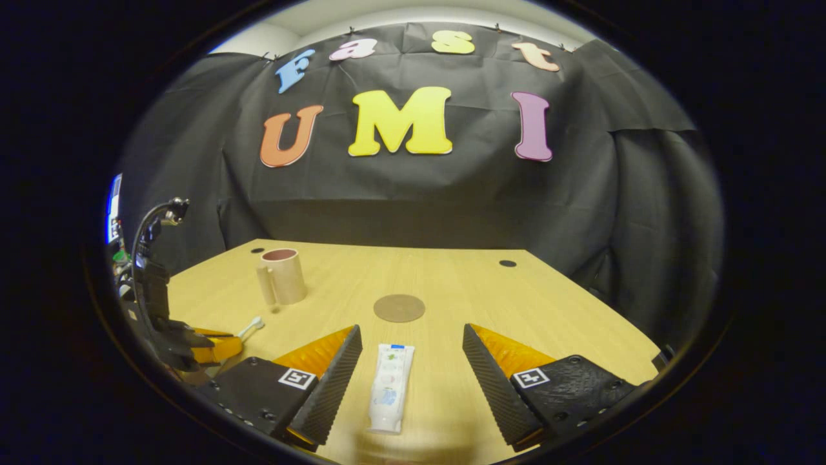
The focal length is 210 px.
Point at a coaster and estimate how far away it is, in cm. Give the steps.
Position in the image: (399, 308)
Edges: (373, 308), (425, 308)
Apparent size = 425 − 373 = 52 px
Physical size ≈ 8.9 cm
Depth = focal length × physical size ÷ apparent size = 210 × 8.9 ÷ 52 = 35.9 cm
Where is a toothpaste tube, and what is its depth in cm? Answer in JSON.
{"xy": [390, 387], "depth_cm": 15.9}
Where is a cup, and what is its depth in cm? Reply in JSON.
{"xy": [282, 276], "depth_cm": 30.0}
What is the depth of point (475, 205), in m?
0.630
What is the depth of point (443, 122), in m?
0.580
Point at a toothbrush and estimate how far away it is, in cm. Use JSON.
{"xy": [255, 323], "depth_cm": 22.8}
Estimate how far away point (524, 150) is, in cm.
53.3
